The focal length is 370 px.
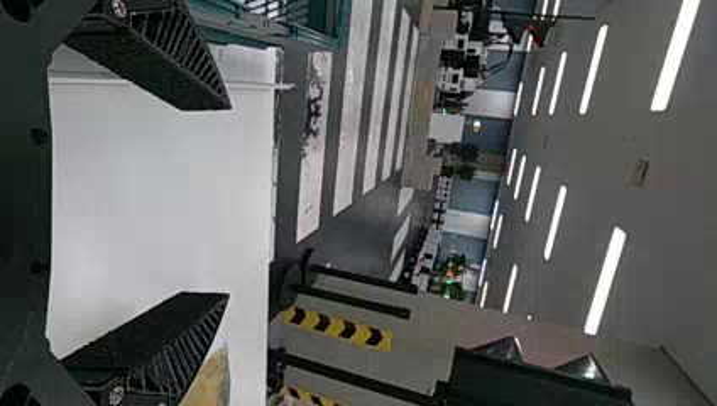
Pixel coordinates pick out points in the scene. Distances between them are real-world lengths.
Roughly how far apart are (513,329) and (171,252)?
9.251 ft

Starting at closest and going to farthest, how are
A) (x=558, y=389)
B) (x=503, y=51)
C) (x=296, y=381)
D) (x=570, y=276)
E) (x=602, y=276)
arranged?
(x=558, y=389), (x=296, y=381), (x=602, y=276), (x=570, y=276), (x=503, y=51)

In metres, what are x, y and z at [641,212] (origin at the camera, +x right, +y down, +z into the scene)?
(2.583, 0.101, 3.316)

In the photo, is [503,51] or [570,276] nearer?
[570,276]

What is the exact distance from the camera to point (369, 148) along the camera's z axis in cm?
415.8

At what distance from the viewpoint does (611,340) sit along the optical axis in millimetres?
2691

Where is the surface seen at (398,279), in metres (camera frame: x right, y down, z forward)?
(0.976, 1.947, 9.068)

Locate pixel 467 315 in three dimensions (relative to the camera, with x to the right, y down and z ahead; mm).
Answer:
(844, 887, 2837)

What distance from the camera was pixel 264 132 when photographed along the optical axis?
0.587m

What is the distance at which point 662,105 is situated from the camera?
3265 mm

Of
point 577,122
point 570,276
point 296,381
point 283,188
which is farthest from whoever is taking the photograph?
point 577,122

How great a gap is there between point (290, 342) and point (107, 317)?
248.9 cm

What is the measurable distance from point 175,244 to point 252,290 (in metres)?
0.225

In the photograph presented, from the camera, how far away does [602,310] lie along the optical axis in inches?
145.03

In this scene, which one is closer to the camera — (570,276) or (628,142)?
(628,142)

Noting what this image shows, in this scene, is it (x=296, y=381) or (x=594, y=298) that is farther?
(x=594, y=298)

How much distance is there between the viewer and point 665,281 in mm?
2770

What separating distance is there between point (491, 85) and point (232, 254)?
1435.9cm

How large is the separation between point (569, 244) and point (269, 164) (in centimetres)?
553.0

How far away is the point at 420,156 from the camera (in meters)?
7.296

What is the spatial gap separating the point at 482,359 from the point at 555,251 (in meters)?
4.819

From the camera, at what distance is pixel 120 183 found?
356 millimetres

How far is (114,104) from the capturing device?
0.334 metres
